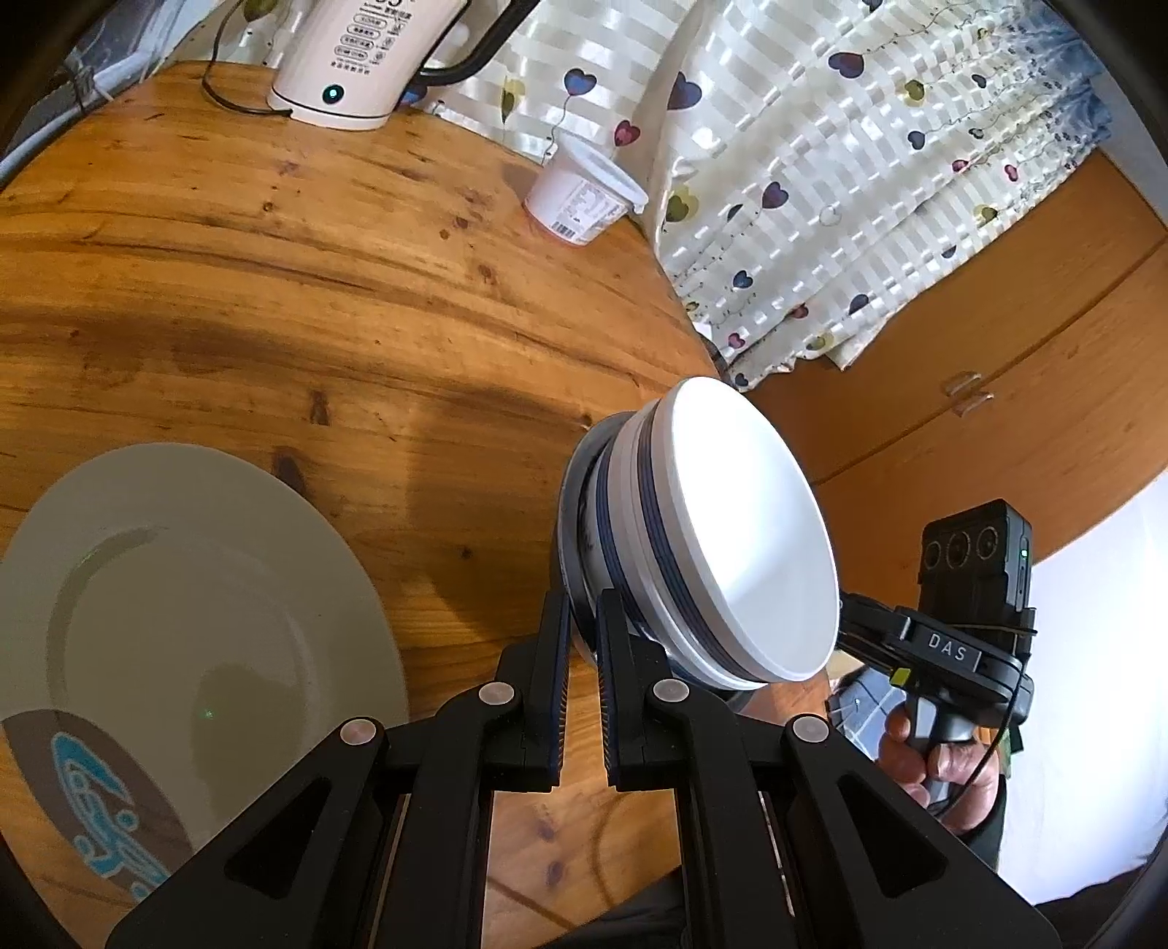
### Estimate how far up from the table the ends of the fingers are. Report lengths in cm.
7.4 centimeters

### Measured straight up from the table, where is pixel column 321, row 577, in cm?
3.2 centimeters

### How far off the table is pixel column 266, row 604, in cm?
2.7 centimeters

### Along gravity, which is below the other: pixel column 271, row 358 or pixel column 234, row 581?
pixel column 271, row 358

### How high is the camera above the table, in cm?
17.4 centimeters

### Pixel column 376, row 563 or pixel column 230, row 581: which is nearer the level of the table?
pixel column 376, row 563

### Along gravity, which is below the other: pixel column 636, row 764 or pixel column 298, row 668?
pixel column 298, row 668

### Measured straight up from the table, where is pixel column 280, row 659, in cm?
2.5 centimeters

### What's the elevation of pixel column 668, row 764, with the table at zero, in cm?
12.1 centimeters

